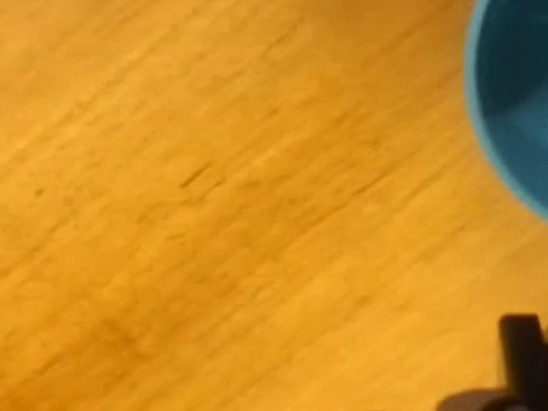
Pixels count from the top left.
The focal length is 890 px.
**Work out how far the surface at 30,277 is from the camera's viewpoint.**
The camera is 30 centimetres from the surface at 30,277.

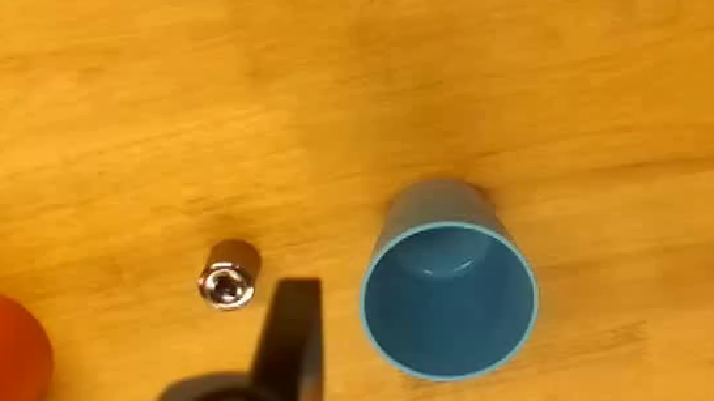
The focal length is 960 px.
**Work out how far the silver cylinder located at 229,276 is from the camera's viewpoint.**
The camera is 48 centimetres from the silver cylinder located at 229,276.

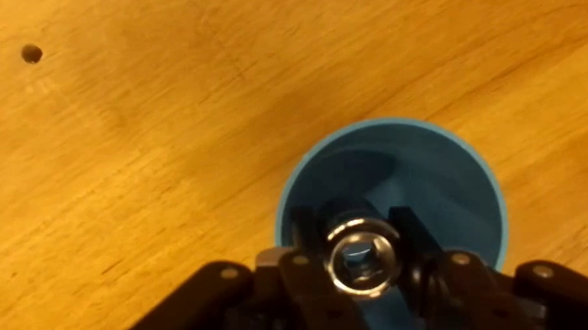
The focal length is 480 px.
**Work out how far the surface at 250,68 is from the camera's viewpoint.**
The camera is 24 centimetres from the surface at 250,68.

